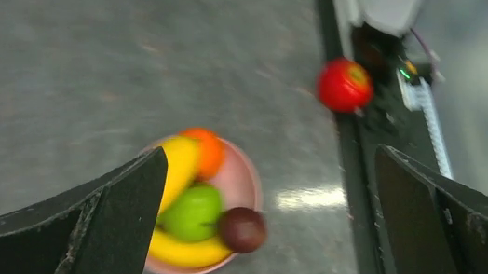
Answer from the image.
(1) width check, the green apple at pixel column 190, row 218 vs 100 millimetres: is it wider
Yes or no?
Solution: no
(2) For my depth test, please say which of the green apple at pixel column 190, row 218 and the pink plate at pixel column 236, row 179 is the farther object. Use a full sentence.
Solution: Ranking the green apple at pixel column 190, row 218 and the pink plate at pixel column 236, row 179 by depth, the farther comes out as the pink plate.
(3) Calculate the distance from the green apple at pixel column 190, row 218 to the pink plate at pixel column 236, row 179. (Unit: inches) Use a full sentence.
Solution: Between the green apple at pixel column 190, row 218 and the pink plate at pixel column 236, row 179, the distance is 4 inches.
